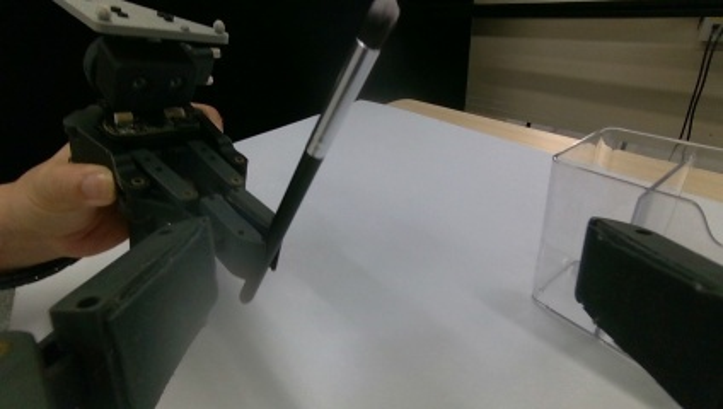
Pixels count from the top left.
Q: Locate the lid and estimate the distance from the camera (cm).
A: No lid in this image
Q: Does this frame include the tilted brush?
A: Yes
